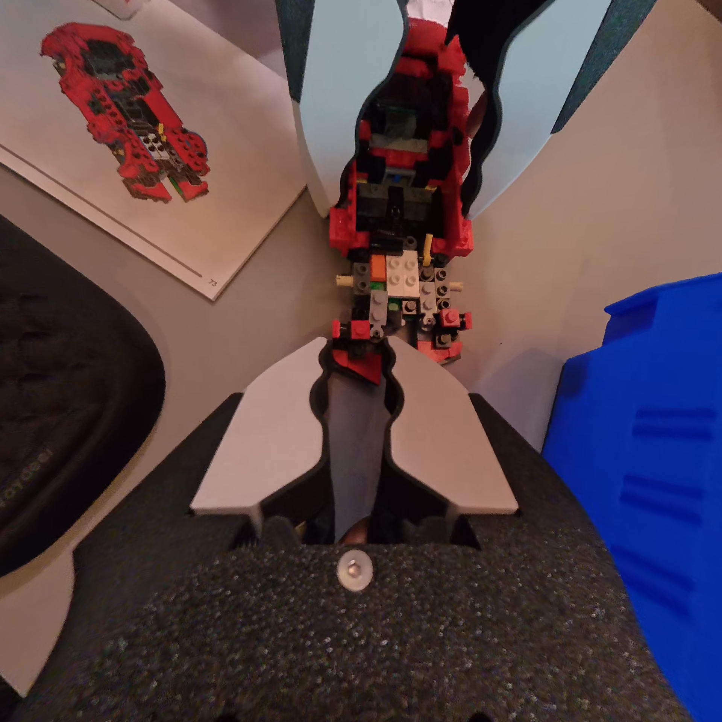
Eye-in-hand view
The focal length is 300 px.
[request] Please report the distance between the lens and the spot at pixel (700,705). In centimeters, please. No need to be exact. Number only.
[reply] 7
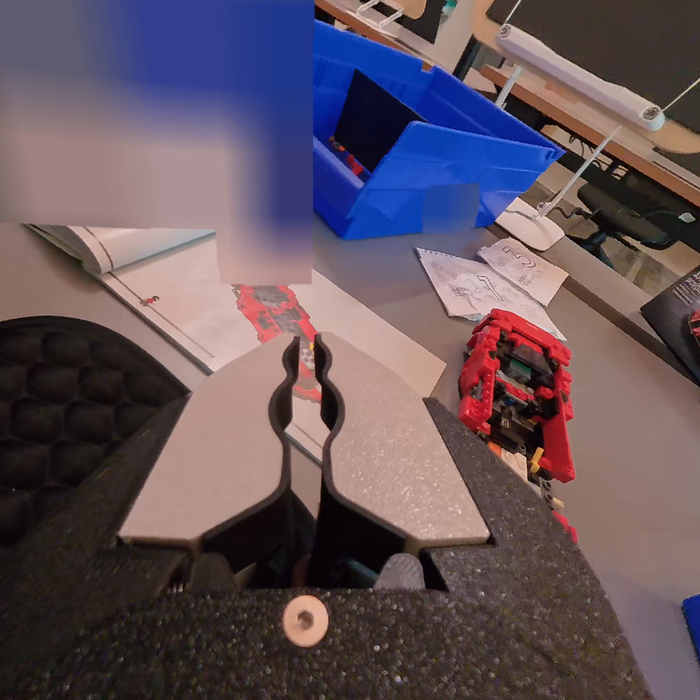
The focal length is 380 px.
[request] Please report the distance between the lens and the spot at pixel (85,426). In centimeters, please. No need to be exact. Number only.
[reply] 13
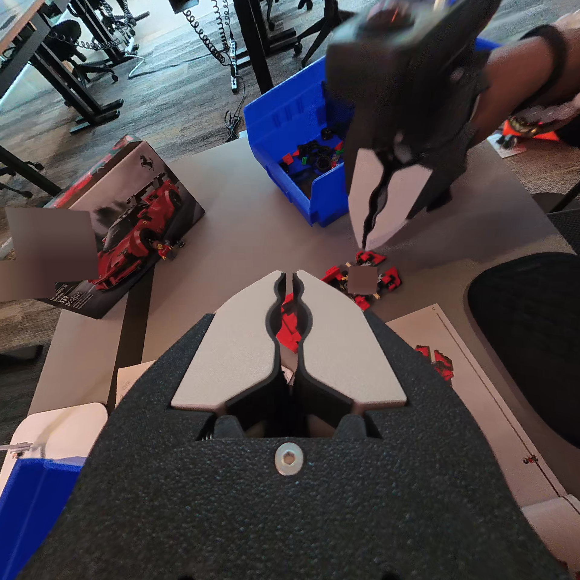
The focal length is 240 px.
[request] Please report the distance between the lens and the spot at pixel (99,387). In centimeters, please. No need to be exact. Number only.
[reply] 36
